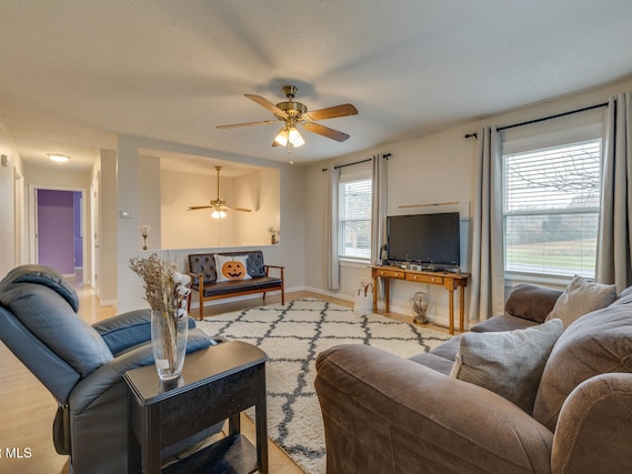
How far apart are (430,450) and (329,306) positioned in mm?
3926

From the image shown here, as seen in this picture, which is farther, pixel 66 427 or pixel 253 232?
pixel 253 232

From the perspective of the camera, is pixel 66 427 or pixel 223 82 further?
pixel 223 82

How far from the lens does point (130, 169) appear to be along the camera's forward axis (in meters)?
4.27

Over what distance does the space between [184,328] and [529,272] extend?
3.34 m

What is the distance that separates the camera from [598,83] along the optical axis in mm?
2600

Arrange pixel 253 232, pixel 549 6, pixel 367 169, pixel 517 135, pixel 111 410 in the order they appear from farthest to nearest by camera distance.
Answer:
pixel 253 232 → pixel 367 169 → pixel 517 135 → pixel 549 6 → pixel 111 410

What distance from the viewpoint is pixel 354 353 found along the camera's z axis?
115 centimetres

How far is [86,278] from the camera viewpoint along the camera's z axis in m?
6.99

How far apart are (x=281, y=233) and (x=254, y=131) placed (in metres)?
2.27

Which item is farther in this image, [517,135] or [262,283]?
[262,283]

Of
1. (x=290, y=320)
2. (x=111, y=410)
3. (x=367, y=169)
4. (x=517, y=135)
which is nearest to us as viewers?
(x=111, y=410)

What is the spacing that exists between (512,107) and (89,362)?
3.92m

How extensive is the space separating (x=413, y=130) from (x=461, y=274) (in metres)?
1.86

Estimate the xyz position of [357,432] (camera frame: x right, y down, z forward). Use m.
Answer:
(0.14, 0.67, 1.07)

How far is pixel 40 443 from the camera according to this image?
1824 mm

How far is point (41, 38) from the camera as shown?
213cm

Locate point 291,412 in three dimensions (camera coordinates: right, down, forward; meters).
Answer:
(-0.15, 1.13, 2.04)

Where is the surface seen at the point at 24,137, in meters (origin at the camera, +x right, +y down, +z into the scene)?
(-3.88, -1.34, 4.38)

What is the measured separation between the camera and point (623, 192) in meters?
2.48

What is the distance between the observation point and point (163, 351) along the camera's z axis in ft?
4.09

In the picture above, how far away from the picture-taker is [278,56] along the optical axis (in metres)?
2.26

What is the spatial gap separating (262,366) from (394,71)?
232 centimetres
